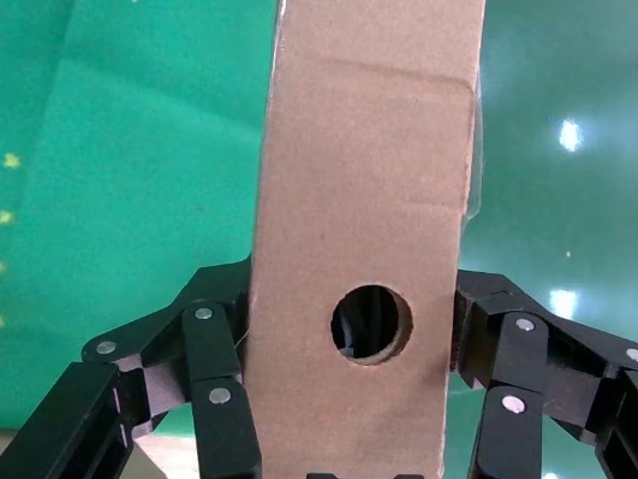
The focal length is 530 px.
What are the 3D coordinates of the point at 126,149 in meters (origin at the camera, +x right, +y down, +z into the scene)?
(-0.215, -0.100, 0.579)

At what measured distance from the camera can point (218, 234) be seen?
0.617 metres

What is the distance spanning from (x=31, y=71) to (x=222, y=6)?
0.779 feet

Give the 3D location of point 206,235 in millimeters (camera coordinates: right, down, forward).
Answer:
(-133, -5, 612)

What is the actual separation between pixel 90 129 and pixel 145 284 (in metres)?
0.180

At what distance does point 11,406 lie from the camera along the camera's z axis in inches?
20.23

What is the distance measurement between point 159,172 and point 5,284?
0.195m

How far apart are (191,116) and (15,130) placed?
0.609 feet

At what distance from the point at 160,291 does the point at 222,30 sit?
325 mm

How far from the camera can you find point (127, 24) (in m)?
0.589

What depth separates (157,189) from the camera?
591 millimetres

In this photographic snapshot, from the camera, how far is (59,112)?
550 millimetres

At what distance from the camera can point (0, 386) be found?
0.510m

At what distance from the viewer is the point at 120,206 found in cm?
57.3

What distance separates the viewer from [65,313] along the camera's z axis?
541 millimetres

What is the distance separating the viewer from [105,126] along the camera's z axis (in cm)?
57.0

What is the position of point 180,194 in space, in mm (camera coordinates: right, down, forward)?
(-160, -52, 601)

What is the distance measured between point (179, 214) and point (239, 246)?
80mm
